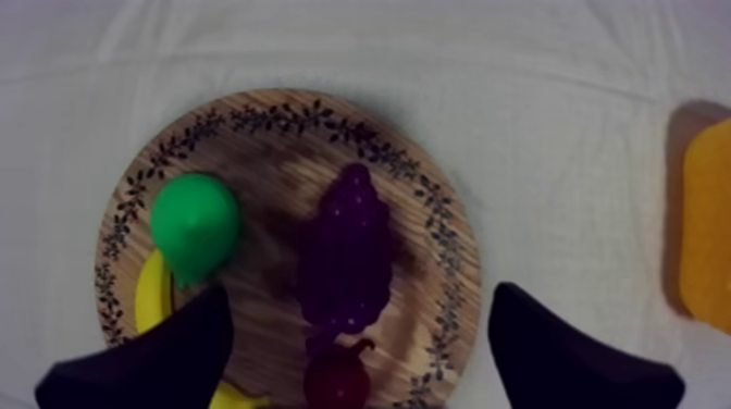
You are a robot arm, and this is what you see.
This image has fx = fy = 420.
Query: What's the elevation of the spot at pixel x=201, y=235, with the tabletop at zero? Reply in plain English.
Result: It's 4.9 cm up.
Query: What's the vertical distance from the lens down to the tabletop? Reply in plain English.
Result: It's 31.0 cm up.
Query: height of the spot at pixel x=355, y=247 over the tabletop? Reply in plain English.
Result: Its height is 4.8 cm.
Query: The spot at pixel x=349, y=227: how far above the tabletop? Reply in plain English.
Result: Its height is 4.7 cm.
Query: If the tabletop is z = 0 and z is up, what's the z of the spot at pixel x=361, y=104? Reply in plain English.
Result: It's 0.0 cm up.
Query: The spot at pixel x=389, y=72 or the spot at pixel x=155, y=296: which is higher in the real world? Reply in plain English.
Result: The spot at pixel x=155, y=296 is higher.
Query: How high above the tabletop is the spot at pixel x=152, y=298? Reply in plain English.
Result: It's 2.9 cm up.
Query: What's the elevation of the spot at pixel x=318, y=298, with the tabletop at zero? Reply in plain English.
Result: It's 4.6 cm up.
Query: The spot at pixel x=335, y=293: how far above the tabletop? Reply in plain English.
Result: Its height is 4.8 cm.
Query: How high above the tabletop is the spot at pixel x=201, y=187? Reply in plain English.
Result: It's 5.0 cm up.
